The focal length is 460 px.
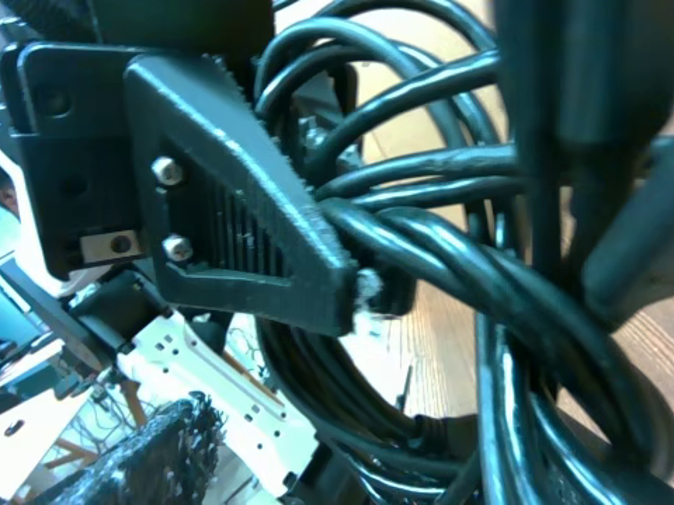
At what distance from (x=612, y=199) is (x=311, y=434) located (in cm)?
41.5

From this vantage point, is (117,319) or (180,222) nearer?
(180,222)

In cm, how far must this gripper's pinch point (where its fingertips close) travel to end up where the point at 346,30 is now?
8.3

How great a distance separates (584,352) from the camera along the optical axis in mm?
70

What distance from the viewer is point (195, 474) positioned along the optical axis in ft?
0.263

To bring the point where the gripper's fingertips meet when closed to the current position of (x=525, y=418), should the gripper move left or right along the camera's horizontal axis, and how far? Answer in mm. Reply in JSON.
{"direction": "right", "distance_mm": 23}

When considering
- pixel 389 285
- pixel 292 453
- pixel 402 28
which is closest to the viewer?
pixel 389 285

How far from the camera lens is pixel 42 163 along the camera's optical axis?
11.9 cm

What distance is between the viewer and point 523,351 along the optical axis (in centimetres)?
7.5

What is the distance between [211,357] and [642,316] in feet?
1.720

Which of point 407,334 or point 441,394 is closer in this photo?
point 441,394

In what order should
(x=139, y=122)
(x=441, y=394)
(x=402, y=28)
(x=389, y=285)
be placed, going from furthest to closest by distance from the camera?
(x=402, y=28)
(x=441, y=394)
(x=139, y=122)
(x=389, y=285)

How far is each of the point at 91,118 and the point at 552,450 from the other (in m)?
0.122

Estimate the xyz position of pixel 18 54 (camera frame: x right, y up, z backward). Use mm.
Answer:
(-71, 45, -109)

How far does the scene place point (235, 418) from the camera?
413 millimetres

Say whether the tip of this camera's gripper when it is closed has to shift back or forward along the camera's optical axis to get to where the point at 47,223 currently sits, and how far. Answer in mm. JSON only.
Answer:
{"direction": "forward", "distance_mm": 33}

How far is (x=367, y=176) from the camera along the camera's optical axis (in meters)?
0.087

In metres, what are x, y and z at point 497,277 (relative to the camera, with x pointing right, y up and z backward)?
(0.024, -0.004, -0.066)

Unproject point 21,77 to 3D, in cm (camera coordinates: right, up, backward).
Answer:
(-7.0, 3.9, -10.8)

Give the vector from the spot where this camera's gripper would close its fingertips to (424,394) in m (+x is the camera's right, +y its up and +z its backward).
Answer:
(0.122, -0.175, -0.568)

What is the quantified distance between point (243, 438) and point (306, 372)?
32.8 centimetres

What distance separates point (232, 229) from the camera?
108mm

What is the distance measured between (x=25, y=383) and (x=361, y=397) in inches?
109.18

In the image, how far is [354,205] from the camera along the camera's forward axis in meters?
0.084

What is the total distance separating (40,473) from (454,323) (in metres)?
1.236

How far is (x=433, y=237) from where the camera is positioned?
7.1cm

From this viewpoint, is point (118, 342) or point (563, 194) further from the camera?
point (118, 342)
